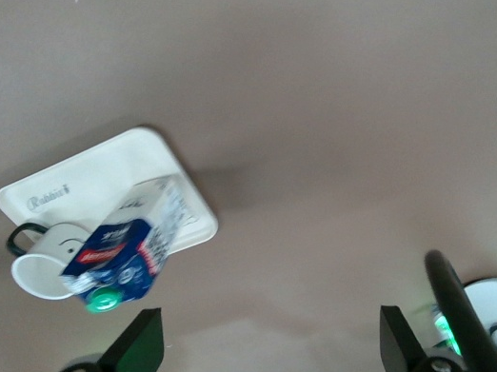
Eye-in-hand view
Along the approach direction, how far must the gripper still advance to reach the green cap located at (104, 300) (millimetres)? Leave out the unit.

237

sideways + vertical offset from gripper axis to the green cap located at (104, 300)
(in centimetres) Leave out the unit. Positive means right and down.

(-20.1, 10.4)

